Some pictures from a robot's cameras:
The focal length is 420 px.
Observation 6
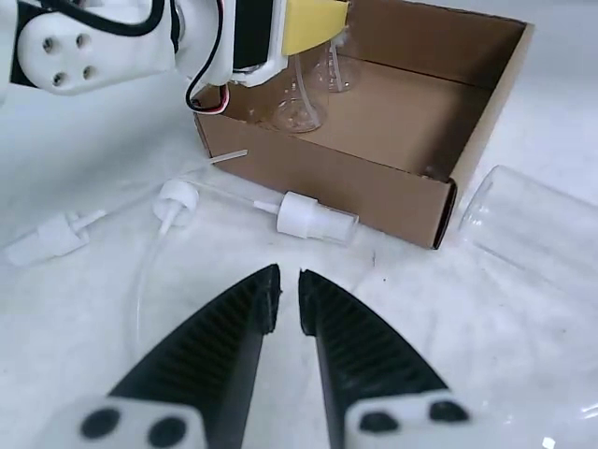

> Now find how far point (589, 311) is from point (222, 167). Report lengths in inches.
Roughly 8.5 inches in a straight line.
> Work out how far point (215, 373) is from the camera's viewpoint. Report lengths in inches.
Somewhere near 3.6 inches.
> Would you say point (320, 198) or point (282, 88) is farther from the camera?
My answer is point (282, 88).
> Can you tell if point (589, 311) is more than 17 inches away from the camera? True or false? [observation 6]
false
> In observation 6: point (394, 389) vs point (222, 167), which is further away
Point (222, 167).
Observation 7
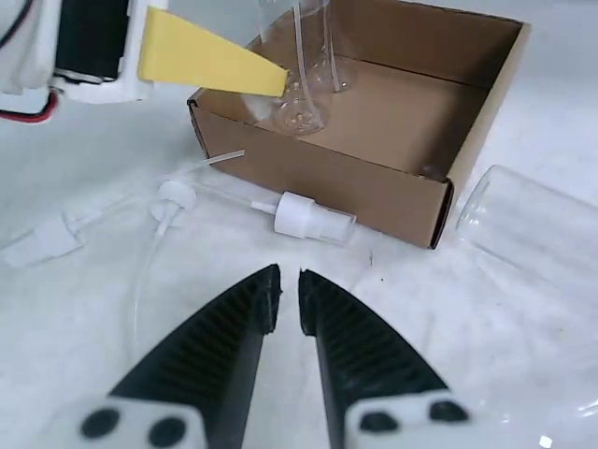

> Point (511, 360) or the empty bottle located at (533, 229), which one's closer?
Should be point (511, 360).
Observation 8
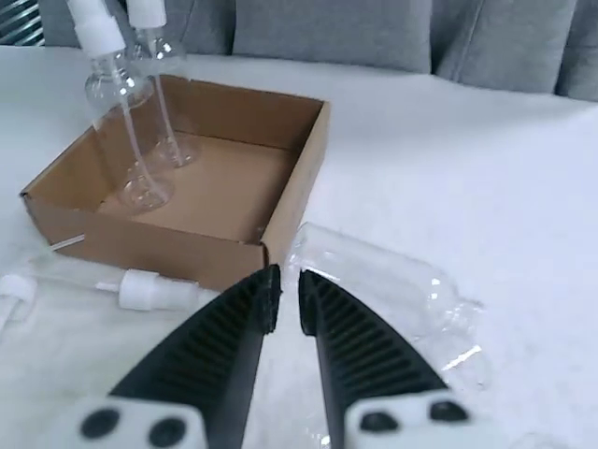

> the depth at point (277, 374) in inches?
Looks like 9.0 inches.
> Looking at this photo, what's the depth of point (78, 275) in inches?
Its depth is about 10.8 inches.
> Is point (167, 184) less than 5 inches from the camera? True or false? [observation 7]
false
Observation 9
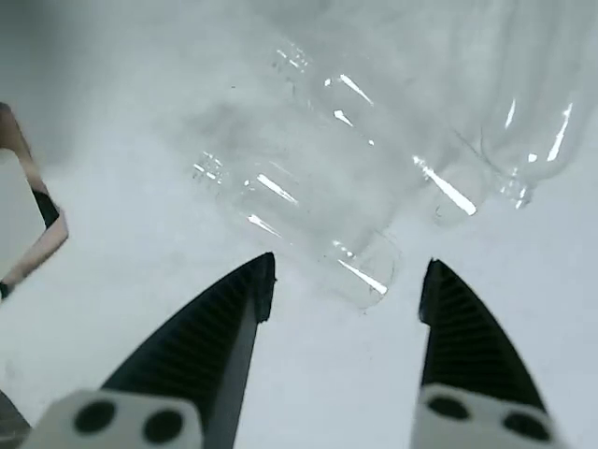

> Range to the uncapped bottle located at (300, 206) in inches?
It's 9.1 inches away.
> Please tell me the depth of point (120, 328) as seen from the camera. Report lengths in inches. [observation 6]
Maybe 8.5 inches.
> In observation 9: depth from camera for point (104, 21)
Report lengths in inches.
7.1 inches or so.
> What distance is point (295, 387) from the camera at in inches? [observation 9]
Roughly 11.5 inches from the viewpoint.
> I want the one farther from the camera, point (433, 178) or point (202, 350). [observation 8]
It's point (433, 178).
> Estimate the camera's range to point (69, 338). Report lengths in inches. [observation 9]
Roughly 9.9 inches.
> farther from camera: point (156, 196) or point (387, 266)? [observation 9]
I think point (387, 266).
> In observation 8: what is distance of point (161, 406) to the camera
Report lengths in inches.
Its depth is about 3.0 inches.
